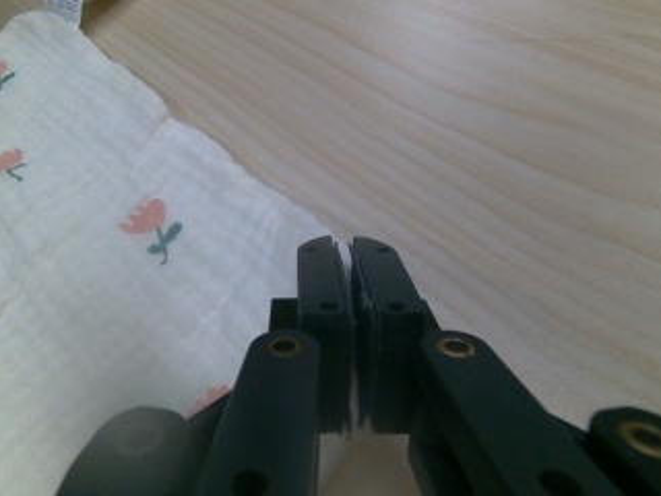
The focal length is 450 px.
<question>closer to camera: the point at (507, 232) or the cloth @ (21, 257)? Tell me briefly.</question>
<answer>The point at (507, 232), by the look of it.</answer>
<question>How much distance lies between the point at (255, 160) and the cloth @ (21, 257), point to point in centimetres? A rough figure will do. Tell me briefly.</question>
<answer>Around 9 centimetres.</answer>
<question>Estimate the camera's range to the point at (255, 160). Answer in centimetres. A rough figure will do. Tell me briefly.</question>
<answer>Estimated at 16 centimetres.</answer>
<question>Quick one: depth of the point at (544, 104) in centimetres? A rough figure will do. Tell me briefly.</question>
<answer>16 centimetres.</answer>
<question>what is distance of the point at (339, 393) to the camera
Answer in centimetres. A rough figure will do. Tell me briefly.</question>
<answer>The depth is 8 centimetres.</answer>
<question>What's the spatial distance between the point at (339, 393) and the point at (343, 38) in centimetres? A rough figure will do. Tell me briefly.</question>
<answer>It comes to 16 centimetres.</answer>
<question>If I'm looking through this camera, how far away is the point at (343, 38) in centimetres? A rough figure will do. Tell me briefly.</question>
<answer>Depth: 19 centimetres.</answer>
